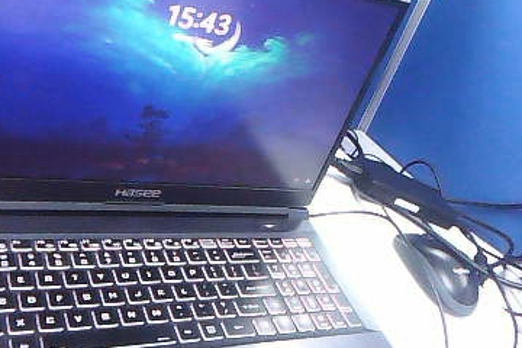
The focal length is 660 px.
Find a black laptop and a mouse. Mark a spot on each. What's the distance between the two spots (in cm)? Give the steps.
Black laptop: at (128, 103), depth ~ 49.5 cm
Mouse: at (444, 274), depth ~ 63.5 cm
Gap across the image ~ 31.9 cm
Depth gap = 63.5 - 49.5 = 14.0 cm
Total distance = sqrt(gap across the image**2 + depth gap**2) = sqrt(31.9**2 + 14.0**2) = 34.8 cm
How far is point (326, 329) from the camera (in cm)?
51.8
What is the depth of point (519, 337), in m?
0.703
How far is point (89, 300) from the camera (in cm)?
45.5
